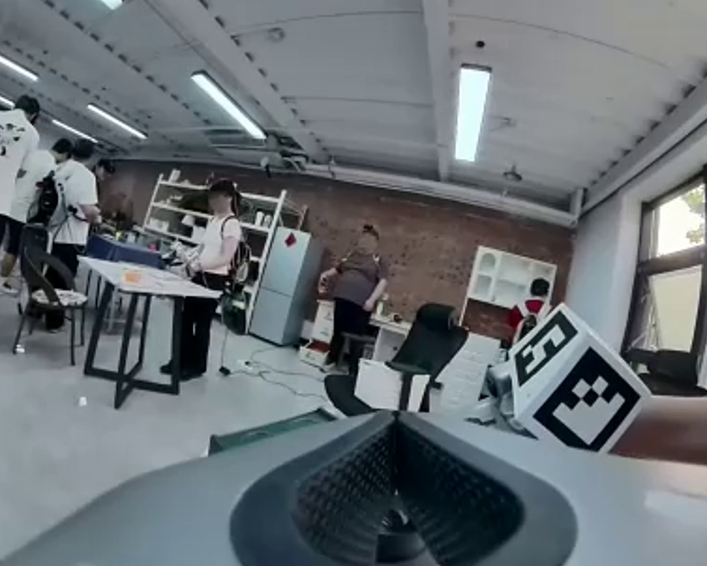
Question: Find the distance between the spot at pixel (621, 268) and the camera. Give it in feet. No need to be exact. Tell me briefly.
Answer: The camera is 7 ft from the spot at pixel (621, 268).

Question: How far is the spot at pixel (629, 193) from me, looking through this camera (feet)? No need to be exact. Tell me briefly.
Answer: It's roughly 6 ft from the lens.

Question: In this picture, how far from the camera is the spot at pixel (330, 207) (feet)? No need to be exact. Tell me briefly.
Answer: It's about 13 ft away.

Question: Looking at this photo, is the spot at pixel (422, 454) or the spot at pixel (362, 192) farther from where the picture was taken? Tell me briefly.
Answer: Looks like the spot at pixel (362, 192).

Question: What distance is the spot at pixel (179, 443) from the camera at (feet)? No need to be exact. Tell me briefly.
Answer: Around 4 ft.

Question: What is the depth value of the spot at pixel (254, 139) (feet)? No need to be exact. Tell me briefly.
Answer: 13 ft from the camera.

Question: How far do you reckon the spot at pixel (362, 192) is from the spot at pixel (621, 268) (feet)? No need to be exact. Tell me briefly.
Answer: roughly 11 ft

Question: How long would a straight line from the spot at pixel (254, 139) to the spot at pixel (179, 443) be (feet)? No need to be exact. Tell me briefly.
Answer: 13 ft

